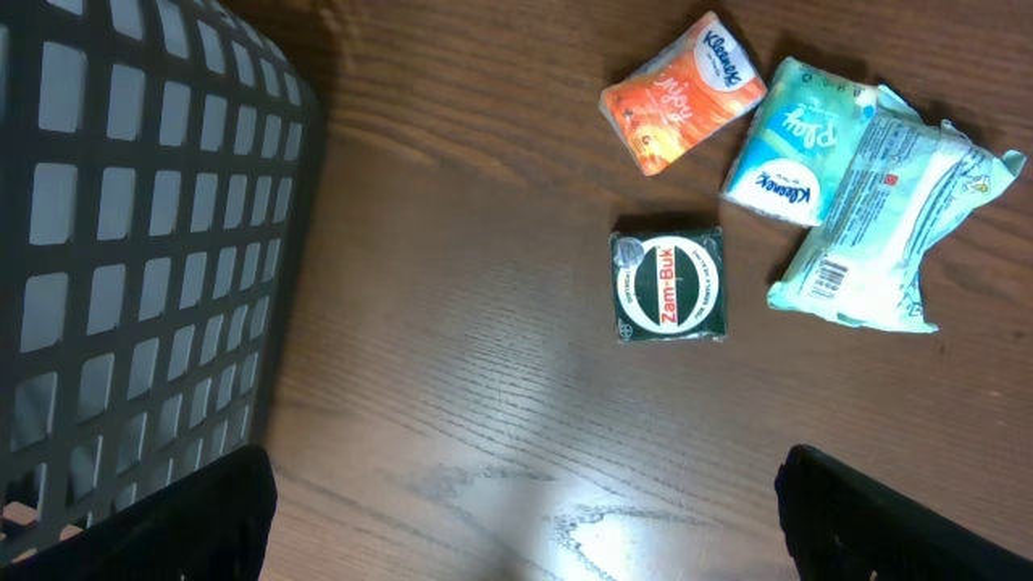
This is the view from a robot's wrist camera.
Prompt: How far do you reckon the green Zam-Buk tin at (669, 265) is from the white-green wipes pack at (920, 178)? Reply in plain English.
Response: The green Zam-Buk tin at (669, 265) and the white-green wipes pack at (920, 178) sit about 0.126 m from each other.

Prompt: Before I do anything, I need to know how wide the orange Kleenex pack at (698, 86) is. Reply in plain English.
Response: The orange Kleenex pack at (698, 86) measures 0.050 m across.

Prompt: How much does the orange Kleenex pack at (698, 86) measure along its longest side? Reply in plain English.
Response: Based on the photo, the length of the orange Kleenex pack at (698, 86) is estimated at 0.073 m.

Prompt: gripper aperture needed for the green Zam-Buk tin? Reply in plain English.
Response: From the image, the width of the green Zam-Buk tin is estimated at 0.060 m.

